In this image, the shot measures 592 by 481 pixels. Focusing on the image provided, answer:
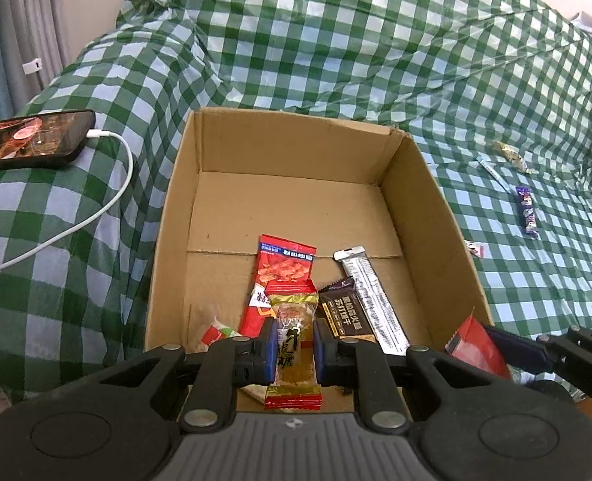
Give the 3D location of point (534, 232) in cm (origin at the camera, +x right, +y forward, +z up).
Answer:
(46.5, 49.3, 1.7)

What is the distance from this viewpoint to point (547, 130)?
0.636 m

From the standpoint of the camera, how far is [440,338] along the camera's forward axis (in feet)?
0.993

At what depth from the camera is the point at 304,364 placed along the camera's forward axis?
0.461ft

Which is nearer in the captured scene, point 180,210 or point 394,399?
point 394,399

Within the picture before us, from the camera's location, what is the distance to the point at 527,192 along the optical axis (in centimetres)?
53.5

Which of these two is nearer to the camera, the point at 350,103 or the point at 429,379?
the point at 429,379

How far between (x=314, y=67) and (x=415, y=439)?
651mm

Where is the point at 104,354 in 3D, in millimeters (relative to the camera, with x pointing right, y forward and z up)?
(-172, 236, -102)

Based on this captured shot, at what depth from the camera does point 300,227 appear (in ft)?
1.265

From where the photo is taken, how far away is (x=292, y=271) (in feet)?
1.104

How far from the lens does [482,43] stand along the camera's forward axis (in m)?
0.519

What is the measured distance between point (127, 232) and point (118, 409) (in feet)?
0.994

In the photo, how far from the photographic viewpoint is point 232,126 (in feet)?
1.172

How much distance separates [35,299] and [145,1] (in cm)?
63.9

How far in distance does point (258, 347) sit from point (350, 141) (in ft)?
1.115

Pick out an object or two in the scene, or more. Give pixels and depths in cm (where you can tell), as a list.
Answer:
- cardboard box (289, 146): 39.2 cm
- dark brown bar (342, 313): 30.8 cm
- phone (27, 139)
- long silver bar (372, 300): 33.0 cm
- white cable (109, 205)

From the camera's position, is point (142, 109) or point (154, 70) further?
point (154, 70)
